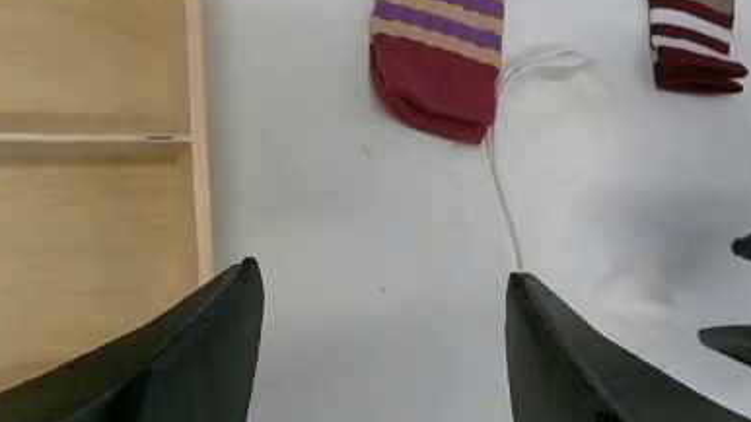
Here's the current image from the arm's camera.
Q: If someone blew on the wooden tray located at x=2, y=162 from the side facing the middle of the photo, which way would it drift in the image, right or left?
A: left
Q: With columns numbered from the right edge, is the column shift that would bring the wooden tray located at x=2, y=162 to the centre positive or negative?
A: negative
